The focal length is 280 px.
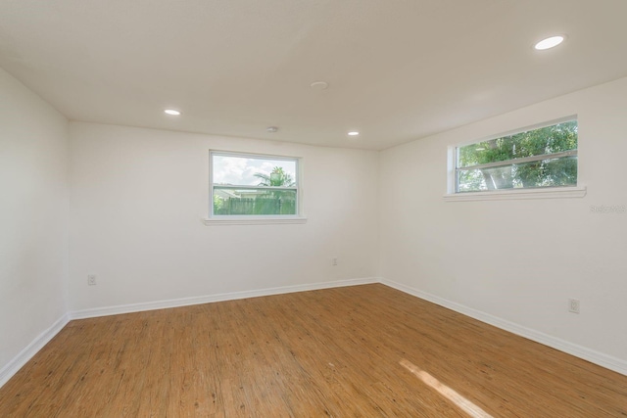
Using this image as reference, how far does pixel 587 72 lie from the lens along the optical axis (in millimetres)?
2182

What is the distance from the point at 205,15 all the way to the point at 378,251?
4332 millimetres

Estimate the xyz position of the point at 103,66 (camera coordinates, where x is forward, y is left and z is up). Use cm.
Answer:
(206, 152, 104)

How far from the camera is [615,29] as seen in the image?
1643 mm

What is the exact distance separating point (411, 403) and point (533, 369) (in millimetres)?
1179

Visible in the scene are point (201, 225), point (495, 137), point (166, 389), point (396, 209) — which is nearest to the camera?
point (166, 389)

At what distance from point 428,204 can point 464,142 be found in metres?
0.95

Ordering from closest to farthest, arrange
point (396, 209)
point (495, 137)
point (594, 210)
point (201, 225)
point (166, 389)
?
point (166, 389), point (594, 210), point (495, 137), point (201, 225), point (396, 209)

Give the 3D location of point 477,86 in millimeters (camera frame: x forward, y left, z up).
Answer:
(2418, -1397, 1043)

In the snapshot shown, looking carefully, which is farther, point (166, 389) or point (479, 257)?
point (479, 257)

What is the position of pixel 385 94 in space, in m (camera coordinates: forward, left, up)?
(2.58, -0.65, 1.04)

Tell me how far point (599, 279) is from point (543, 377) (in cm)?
98

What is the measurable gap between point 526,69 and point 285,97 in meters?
1.92

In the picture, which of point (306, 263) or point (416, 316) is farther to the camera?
point (306, 263)

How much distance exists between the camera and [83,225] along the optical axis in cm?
338

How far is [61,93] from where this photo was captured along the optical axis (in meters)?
2.54

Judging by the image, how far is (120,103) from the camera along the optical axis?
2.78 m

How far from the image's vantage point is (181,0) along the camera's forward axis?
141cm

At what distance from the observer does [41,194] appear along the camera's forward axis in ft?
8.87

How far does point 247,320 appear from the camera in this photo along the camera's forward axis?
328cm

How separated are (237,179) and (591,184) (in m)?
3.96

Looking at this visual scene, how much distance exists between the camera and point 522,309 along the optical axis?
2906 mm

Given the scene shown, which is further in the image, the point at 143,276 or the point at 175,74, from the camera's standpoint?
the point at 143,276
